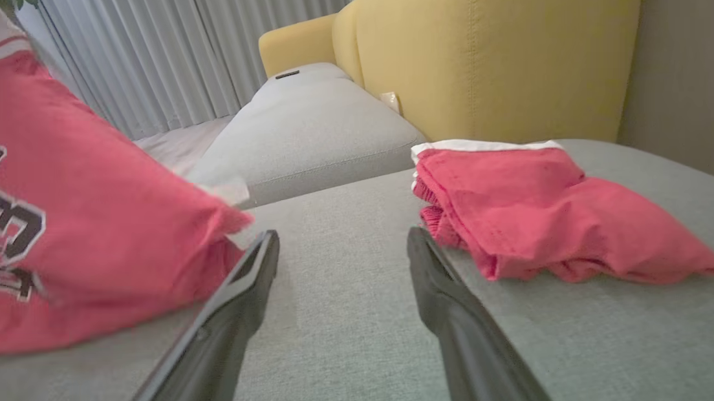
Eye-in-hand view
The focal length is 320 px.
estimated depth of the yellow backrest @ (474,40): 51 centimetres
range to the spot at pixel (133,50): 317 centimetres
the spot at pixel (262,170) camera depth: 63 centimetres
